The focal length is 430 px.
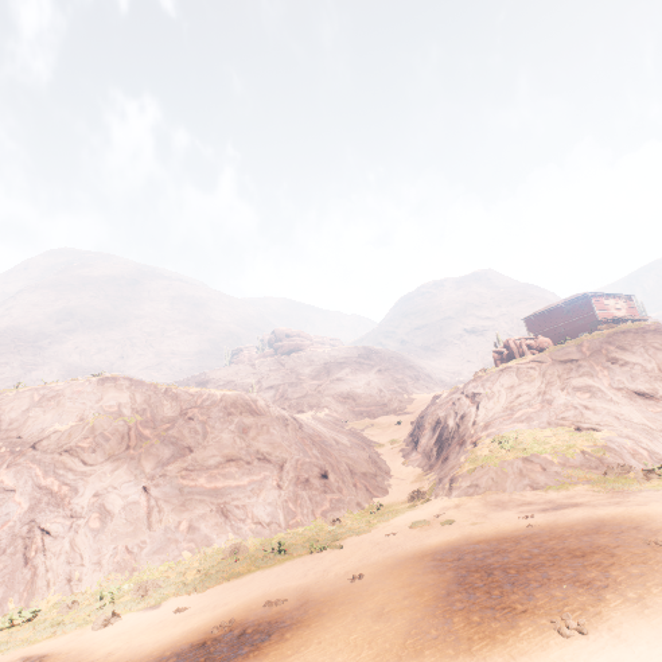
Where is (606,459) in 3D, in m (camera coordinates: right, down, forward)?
(13.13, 6.15, 20.19)

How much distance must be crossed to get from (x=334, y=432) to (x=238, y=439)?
13586 millimetres

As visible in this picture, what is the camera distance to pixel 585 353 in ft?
96.8

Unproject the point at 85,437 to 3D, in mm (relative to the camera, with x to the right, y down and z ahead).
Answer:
(-15075, 6636, 26997)

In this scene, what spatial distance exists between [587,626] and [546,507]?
10.8 meters

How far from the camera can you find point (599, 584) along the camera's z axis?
9410mm

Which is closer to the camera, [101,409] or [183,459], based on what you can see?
[183,459]

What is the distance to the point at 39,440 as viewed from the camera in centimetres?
2739

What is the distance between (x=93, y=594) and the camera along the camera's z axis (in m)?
18.2

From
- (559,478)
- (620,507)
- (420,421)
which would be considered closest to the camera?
(620,507)

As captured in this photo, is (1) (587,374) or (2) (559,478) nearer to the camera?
(2) (559,478)

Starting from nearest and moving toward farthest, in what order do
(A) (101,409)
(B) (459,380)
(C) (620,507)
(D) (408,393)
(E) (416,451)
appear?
1. (C) (620,507)
2. (A) (101,409)
3. (E) (416,451)
4. (D) (408,393)
5. (B) (459,380)

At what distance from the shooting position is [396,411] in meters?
56.9

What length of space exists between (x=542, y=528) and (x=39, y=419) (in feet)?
106

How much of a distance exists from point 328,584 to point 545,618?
7131 millimetres

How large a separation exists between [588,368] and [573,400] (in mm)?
3254

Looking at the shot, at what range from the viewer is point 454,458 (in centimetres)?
2828

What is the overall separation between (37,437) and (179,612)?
19.8 metres

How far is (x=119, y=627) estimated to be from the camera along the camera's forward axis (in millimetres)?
13905

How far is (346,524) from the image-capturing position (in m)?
23.3

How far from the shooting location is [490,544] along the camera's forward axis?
14.2 m

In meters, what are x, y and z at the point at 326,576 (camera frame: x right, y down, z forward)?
(-0.13, 8.30, 14.58)
